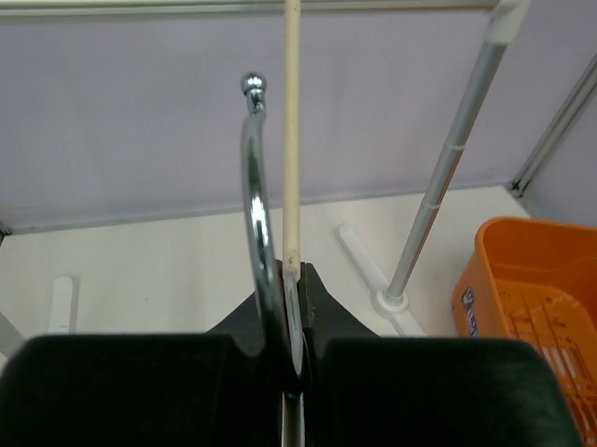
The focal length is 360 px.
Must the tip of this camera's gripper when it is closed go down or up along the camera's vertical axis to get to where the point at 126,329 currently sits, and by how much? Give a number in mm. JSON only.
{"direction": "down", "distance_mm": 143}

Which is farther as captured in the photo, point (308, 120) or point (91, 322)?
point (308, 120)

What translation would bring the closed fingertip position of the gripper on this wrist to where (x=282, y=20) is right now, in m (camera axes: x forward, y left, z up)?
(0.389, 0.024, 0.328)

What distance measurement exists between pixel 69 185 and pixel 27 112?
149 millimetres

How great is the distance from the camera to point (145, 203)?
0.730 meters

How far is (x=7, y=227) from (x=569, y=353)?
1027 millimetres

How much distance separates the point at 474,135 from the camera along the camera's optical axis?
0.794 metres

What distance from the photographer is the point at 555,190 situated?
0.855 m

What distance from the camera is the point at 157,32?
0.512 m

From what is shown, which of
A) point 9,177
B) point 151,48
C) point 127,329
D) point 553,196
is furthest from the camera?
point 553,196

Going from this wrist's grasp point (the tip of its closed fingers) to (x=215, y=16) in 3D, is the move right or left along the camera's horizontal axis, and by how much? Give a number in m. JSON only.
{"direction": "left", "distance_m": 0.052}

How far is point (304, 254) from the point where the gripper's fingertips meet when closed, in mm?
556

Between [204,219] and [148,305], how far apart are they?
0.708ft

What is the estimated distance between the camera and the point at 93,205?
0.704m

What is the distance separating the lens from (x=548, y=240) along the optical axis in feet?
1.948

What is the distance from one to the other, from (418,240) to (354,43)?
1.116ft

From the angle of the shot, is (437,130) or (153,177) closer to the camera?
(153,177)

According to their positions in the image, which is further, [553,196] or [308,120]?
[553,196]

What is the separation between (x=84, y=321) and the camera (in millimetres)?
575

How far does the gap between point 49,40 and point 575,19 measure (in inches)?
33.76

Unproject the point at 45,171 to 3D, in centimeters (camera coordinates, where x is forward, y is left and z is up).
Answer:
(63.1, 44.7, 9.7)

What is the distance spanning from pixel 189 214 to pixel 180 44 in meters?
0.337

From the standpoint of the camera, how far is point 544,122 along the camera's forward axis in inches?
32.02

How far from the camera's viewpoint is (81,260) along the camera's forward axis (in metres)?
0.655

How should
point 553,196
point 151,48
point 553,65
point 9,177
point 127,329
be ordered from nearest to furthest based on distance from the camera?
point 151,48, point 127,329, point 9,177, point 553,65, point 553,196

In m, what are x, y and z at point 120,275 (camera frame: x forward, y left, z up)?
(0.641, 0.318, -0.086)

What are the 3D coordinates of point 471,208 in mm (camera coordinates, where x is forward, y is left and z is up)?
(837, -397, 43)
